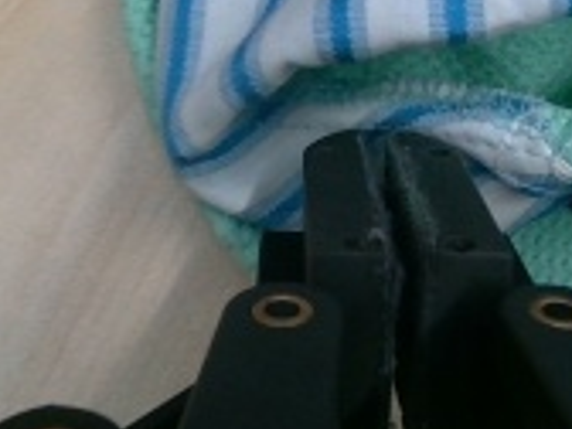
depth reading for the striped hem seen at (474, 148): 9 centimetres.
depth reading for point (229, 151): 10 centimetres.
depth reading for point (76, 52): 13 centimetres.
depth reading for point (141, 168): 12 centimetres.
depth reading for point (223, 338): 7 centimetres.
